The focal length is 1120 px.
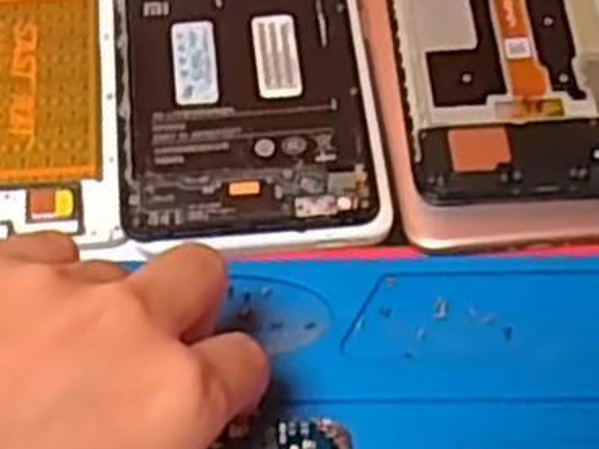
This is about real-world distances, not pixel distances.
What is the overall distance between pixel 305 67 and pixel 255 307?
7.8 cm

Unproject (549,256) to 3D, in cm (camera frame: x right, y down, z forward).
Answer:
(7.1, 0.9, 32.6)

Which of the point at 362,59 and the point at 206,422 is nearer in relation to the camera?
the point at 206,422

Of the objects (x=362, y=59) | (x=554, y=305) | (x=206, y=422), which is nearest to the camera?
(x=206, y=422)

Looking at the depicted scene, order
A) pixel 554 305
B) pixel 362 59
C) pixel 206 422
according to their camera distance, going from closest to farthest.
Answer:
pixel 206 422 → pixel 554 305 → pixel 362 59

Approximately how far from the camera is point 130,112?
1.093ft

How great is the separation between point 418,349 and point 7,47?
15.9 cm

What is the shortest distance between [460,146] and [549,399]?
0.243 feet

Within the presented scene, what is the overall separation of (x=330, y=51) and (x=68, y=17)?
8.6 cm

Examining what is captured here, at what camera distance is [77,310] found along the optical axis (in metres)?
0.21

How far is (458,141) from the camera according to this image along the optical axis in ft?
1.07

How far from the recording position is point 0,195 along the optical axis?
1.078 feet

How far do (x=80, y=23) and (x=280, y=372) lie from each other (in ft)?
0.44

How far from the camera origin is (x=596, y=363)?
0.31m

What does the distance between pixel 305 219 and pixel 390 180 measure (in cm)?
3.1

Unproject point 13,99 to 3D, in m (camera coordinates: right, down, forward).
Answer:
(-0.088, -0.039, 0.340)

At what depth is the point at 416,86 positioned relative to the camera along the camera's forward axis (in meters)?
0.34

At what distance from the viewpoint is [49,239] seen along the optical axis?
0.825 ft

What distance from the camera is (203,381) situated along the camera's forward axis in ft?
0.72

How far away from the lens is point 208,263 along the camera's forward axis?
0.25 metres

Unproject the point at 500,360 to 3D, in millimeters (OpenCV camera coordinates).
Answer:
(54, 37, 310)

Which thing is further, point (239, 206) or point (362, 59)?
point (362, 59)
